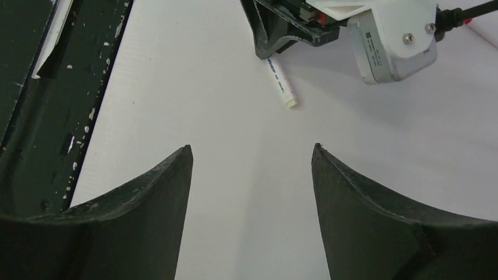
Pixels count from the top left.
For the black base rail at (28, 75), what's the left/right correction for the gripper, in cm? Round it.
Left by 20 centimetres
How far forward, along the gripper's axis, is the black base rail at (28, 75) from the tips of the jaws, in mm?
114 millimetres
